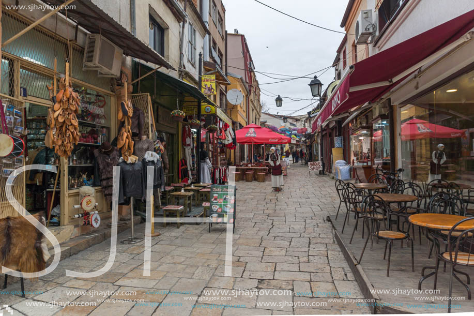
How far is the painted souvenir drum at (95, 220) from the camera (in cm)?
497.3
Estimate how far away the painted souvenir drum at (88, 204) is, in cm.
492.6
